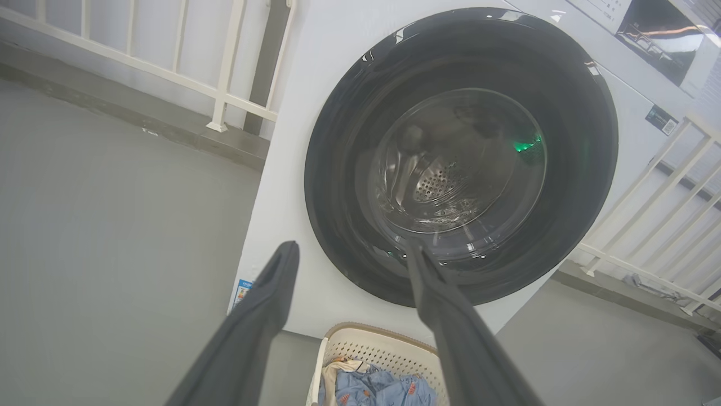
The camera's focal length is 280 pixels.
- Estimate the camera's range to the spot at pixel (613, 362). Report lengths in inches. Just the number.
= 42.2
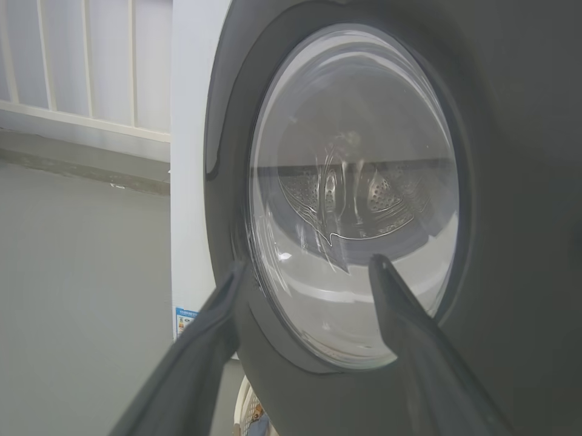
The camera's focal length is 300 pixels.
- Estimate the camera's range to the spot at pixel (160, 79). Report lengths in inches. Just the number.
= 51.6
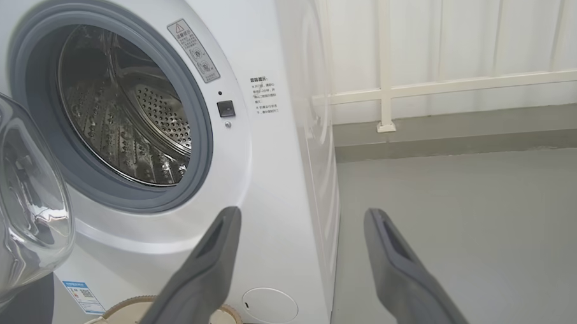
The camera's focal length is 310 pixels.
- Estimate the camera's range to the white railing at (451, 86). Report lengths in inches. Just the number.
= 48.2
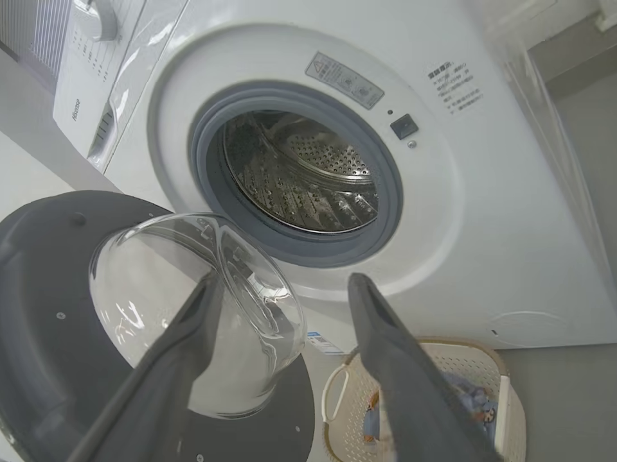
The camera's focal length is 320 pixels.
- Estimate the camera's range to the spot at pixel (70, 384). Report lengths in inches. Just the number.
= 8.6
